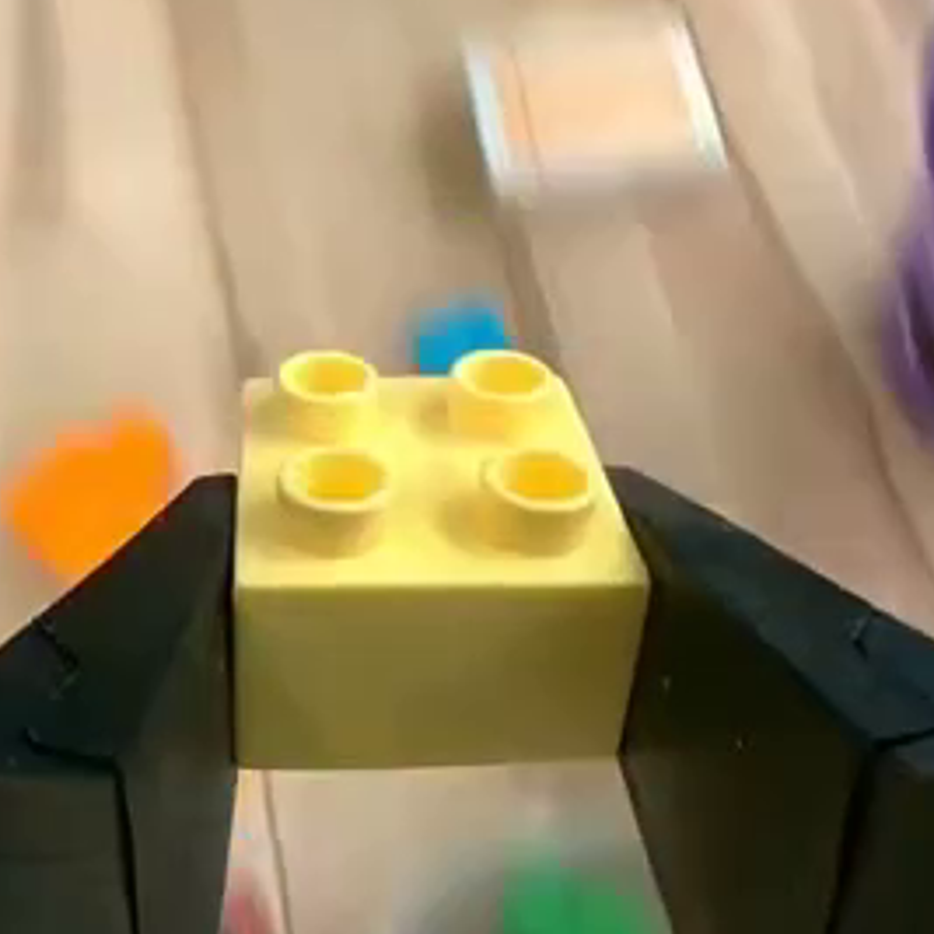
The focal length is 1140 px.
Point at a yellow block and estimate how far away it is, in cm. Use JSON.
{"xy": [439, 561], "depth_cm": 8.9}
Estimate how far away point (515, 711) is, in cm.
9.2
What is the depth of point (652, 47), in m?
0.459
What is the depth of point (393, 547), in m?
0.091
